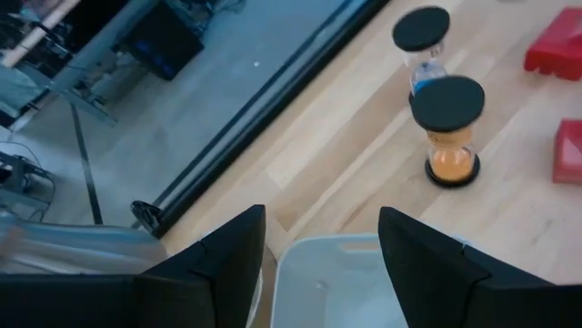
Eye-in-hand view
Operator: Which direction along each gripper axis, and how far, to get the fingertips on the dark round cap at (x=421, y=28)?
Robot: The gripper should go 3.9 in right, 3.2 in up and 7.0 in forward.
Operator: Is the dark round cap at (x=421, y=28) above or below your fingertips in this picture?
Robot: In the picture, the dark round cap at (x=421, y=28) is above the fingertips.
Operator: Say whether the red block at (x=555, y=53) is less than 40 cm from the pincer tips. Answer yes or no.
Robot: Yes.
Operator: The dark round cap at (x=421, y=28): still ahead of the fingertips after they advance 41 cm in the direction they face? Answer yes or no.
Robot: No.
